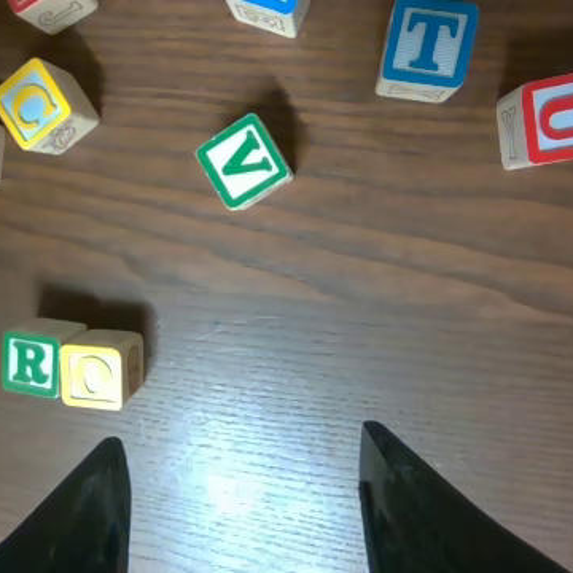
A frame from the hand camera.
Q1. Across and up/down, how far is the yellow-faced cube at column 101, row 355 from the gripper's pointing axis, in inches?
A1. left by 2.3in; down by 2.2in

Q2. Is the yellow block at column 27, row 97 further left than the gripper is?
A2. yes

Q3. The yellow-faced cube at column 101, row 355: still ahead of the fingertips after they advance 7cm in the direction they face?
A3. yes

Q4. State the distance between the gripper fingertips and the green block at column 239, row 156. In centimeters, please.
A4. 14.6cm

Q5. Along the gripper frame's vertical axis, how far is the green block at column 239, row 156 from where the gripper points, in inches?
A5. up by 1.2in

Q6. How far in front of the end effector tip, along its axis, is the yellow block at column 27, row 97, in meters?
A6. 0.166m

